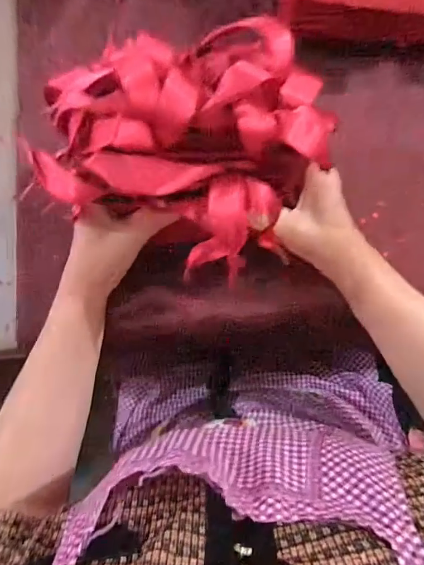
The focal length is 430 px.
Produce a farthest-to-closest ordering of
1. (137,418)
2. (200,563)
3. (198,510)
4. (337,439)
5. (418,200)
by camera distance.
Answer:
(137,418) → (418,200) → (337,439) → (198,510) → (200,563)

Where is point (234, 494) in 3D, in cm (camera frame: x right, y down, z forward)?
(1.4, 12.9, 25.6)

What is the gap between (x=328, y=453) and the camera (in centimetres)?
30.1

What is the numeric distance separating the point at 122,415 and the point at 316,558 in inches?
16.05

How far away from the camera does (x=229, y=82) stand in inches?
9.88

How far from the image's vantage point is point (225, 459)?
308 mm

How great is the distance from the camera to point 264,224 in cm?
27.9

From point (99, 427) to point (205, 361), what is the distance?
170 millimetres

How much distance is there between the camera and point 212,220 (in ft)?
0.903

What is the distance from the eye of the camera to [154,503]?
0.903ft

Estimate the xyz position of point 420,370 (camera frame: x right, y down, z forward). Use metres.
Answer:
(0.178, 0.075, 0.360)

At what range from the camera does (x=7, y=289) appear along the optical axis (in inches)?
16.97

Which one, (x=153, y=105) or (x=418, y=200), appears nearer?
(x=153, y=105)

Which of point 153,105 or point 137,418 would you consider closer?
point 153,105

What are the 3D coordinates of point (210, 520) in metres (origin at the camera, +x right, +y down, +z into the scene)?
(-0.001, 0.144, 0.254)

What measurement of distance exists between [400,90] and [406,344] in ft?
0.840

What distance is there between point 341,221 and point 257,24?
0.510 feet

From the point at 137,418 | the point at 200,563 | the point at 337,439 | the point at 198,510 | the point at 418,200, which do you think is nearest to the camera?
the point at 200,563

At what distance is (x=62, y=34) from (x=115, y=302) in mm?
309

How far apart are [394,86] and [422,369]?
0.280 metres

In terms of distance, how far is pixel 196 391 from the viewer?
0.579m

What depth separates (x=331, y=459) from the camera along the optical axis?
293mm

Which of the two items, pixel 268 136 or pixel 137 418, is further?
pixel 137 418
